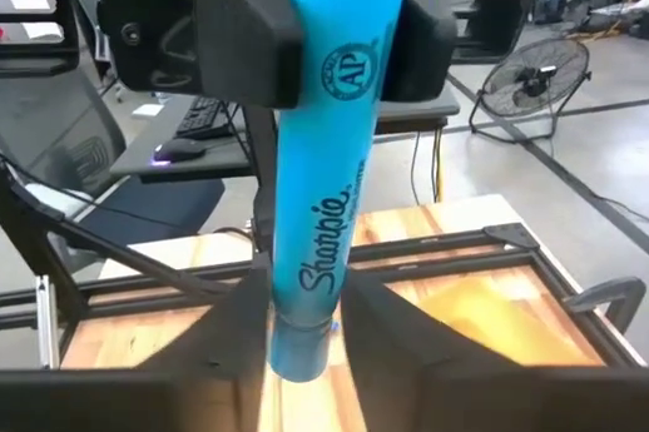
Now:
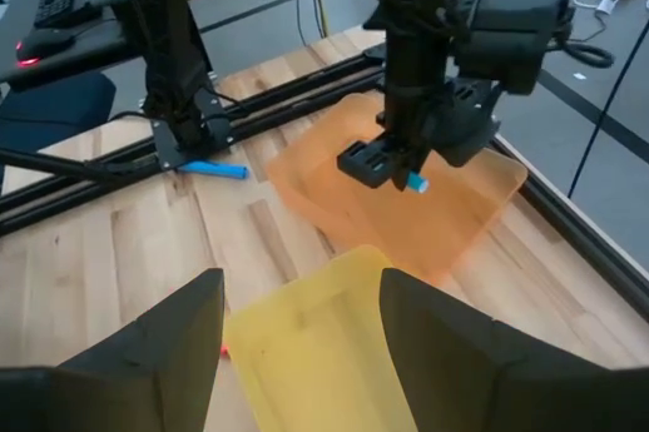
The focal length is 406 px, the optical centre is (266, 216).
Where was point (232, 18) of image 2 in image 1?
hidden
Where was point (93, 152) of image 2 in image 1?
[191, 260]
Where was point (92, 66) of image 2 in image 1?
[212, 177]
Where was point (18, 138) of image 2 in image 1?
[129, 216]
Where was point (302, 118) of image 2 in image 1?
[406, 282]
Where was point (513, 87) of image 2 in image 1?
moved
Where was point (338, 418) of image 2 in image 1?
out of view
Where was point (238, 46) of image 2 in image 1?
hidden
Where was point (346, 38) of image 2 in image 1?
[465, 208]
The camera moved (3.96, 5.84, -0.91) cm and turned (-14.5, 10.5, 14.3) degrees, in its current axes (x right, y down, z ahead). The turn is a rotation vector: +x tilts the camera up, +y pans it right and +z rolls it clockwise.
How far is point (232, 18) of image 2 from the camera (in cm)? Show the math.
Match in image 1: hidden, so can't triangulate
Depth by eye ≈ 261.4 cm
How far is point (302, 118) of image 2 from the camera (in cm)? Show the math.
Match in image 1: (406, 282)
Lens distortion: small
Corrected for the turn = (406, 282) rotated by (14.5, -10.5, -14.3) degrees = (326, 153)
Shift in y = 153 - 118 = 35 px
Pixels from centre = 153 - 216 = -63 px
Depth = (focal length * move down - pixels from centre * move ahead) / shift = (406 * 5.84 - (-63) * (-0.91)) / 35 = (2371.04 - 57.33) / 35 = 2313.71 / 35 = 66.1 cm
